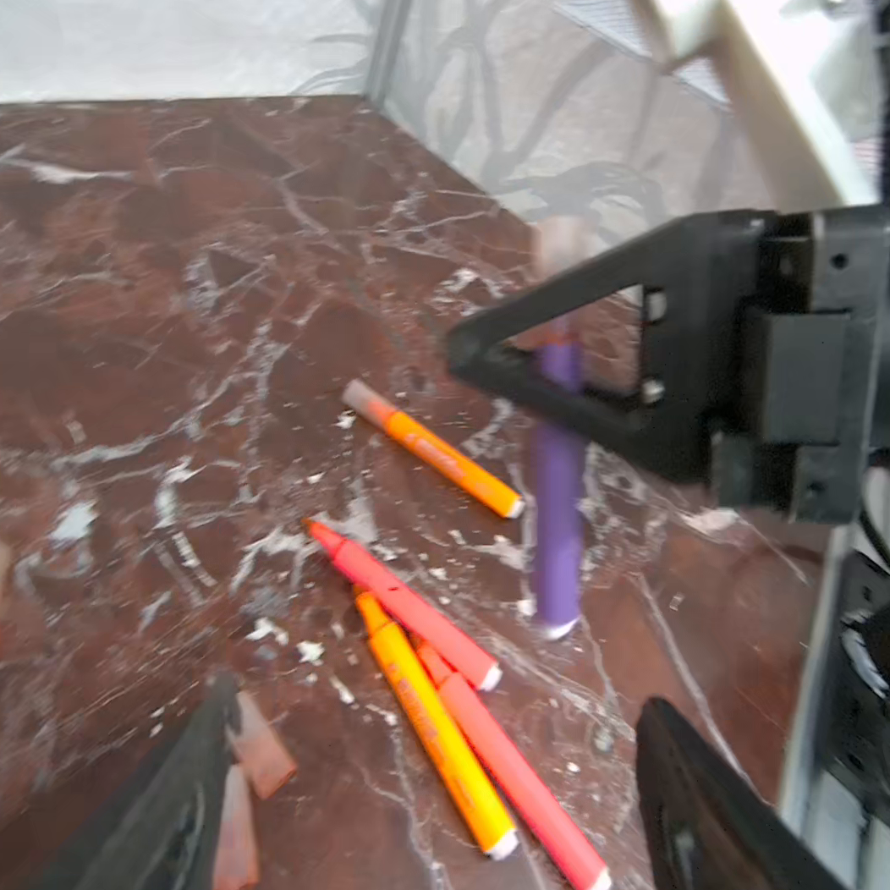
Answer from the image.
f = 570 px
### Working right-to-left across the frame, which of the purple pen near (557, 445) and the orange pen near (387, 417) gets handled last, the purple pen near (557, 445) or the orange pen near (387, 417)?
The orange pen.

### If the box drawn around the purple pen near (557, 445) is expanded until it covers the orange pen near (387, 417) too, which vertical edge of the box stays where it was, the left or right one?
Right.

